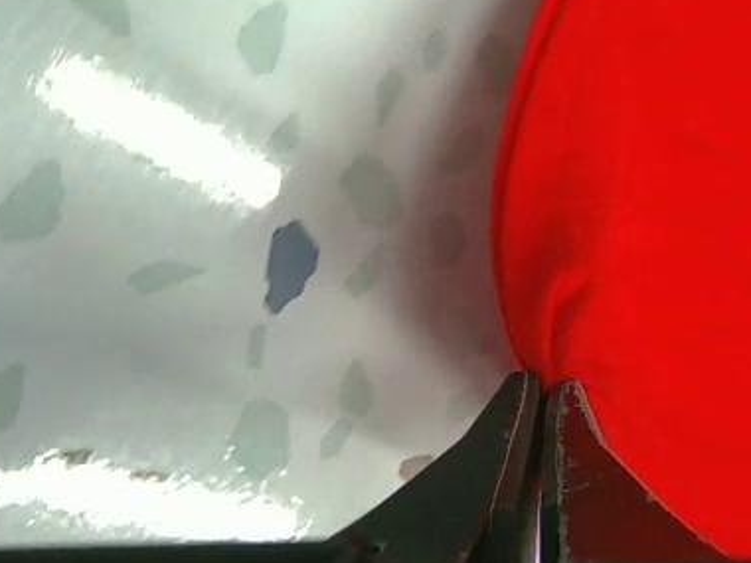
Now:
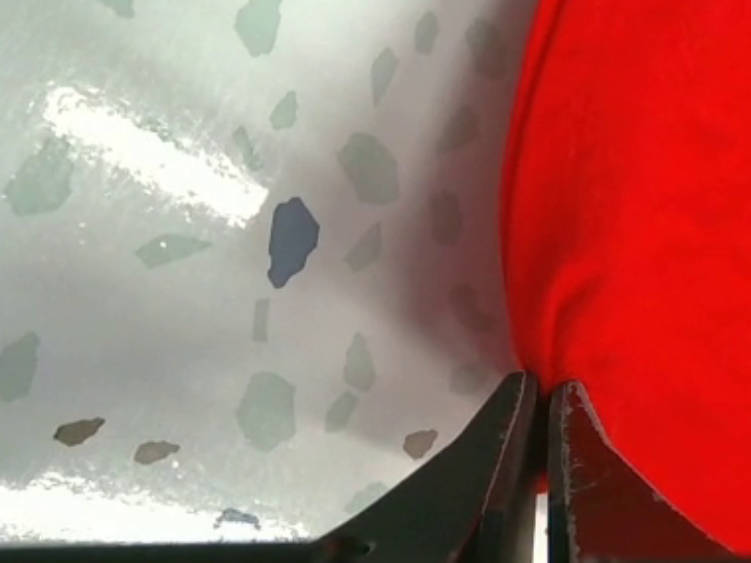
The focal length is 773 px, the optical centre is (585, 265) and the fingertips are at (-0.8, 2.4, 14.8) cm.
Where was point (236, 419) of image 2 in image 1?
[228, 448]
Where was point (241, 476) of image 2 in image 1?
[233, 505]
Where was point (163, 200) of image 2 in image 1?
[156, 225]
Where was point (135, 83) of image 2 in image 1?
[130, 104]
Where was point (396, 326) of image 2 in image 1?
[394, 352]
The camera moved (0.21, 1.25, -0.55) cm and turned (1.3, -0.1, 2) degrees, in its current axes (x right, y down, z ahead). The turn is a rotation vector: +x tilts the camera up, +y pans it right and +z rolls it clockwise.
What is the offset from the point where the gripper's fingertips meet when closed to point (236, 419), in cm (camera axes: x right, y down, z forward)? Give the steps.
Same point in image 1: (228, 448)
Lens distortion: small
Corrected for the turn = (228, 448) rotated by (-1.3, 0.1, -2) degrees = (234, 479)
Disparity in y = 479 - 419 = 60 px
Pixels from centre = 479 - 265 = 214 px
Depth = (focal length * move down - pixels from centre * move ahead) / disparity = (773 * 1.25 - 214 * (-0.55)) / 60 = (966.25 - (-117.7)) / 60 = 1083.95 / 60 = 18.1 cm
Right of the camera = (x - centre x) * depth / focal length = (236 - 585) * 18.1 / 773 = -8.2 cm
Down from the camera = (y - centre y) * depth / focal length = (419 - 265) * 18.1 / 773 = 3.6 cm
Offset = (right, down, depth) - fingertips = (-8.2, 3.6, 18.1) - (-0.8, 2.4, 14.8) = (-7.4, 1.2, 3.3) cm
Between the fingers? no
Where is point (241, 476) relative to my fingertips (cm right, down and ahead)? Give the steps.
Same point in image 1: (233, 505)
Lens distortion: small
Corrected for the turn = (233, 505) rotated by (-1.3, 0.1, -2) degrees = (241, 536)
Disparity in y = 536 - 476 = 60 px
Pixels from centre = 536 - 265 = 271 px
Depth = (focal length * move down - pixels from centre * move ahead) / disparity = (773 * 1.25 - 271 * (-0.55)) / 60 = (966.25 - (-149.05)) / 60 = 1115.3 / 60 = 18.6 cm
Right of the camera = (x - centre x) * depth / focal length = (241 - 585) * 18.6 / 773 = -8.3 cm
Down from the camera = (y - centre y) * depth / focal length = (476 - 265) * 18.6 / 773 = 5.1 cm
Offset = (right, down, depth) - fingertips = (-8.3, 5.1, 18.6) - (-0.8, 2.4, 14.8) = (-7.5, 2.7, 3.8) cm
Between the fingers? no
